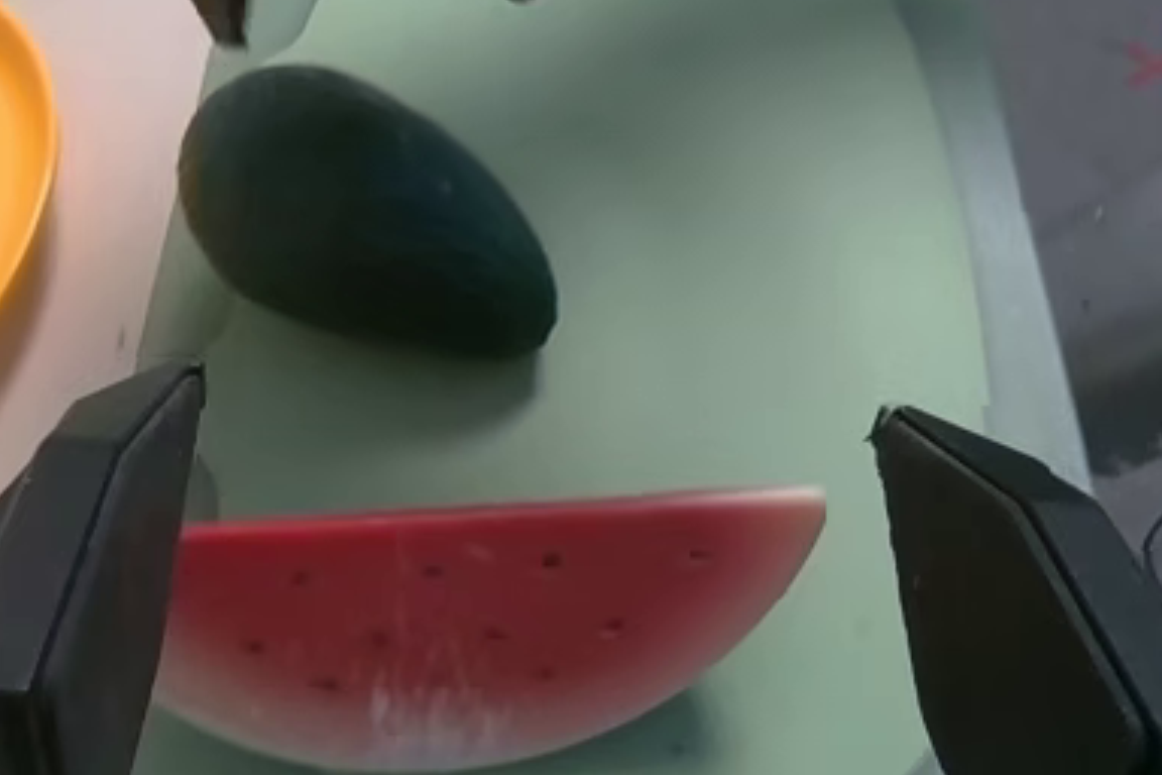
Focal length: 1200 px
Input: In photo terms, if a rope tied to the avocado is pulled rightwards, does the avocado move away from the centre or toward the centre?
Output: Toward the centre.
Input: Suppose the arm on whichever side of the frame is closer handles the avocado. Is that the right-side arm?
Output: No.
